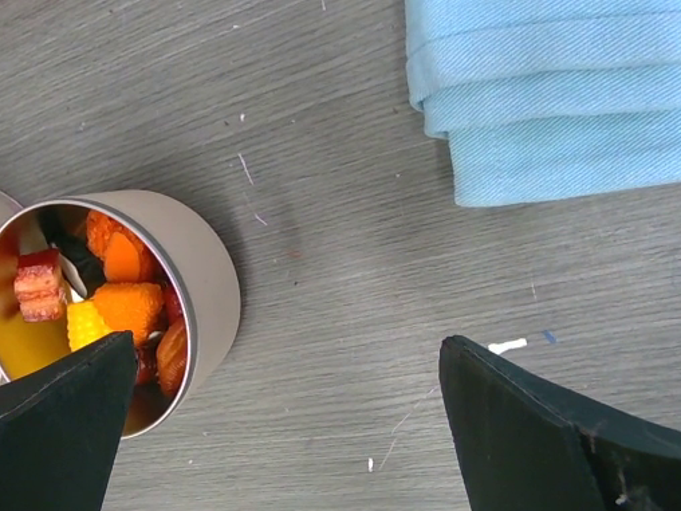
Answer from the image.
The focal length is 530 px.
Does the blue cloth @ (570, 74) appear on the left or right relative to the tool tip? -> right
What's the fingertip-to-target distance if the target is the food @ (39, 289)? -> 162 mm
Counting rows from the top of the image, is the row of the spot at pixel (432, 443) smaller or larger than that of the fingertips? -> larger
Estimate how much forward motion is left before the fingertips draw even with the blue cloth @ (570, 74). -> 86 mm
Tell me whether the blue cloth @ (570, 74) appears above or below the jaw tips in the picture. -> above
